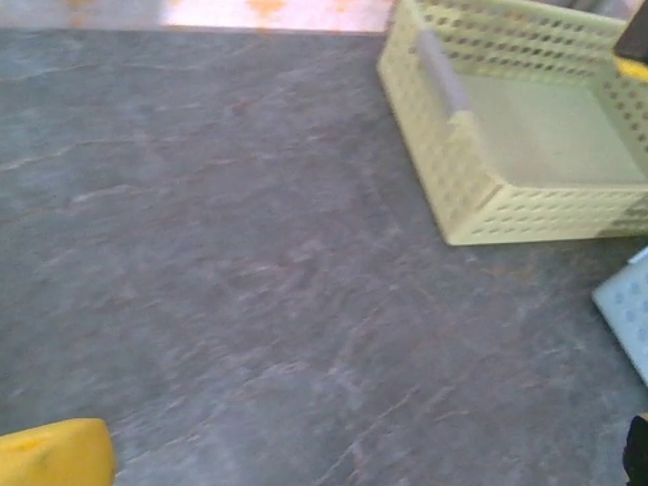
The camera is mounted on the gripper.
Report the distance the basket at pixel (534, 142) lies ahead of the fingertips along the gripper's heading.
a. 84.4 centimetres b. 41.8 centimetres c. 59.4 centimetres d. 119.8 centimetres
b
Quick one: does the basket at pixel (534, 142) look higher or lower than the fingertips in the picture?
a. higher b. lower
a
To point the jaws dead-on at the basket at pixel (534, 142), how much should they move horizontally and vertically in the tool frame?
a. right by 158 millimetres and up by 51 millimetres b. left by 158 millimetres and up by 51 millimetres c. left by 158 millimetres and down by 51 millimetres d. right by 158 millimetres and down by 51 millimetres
d
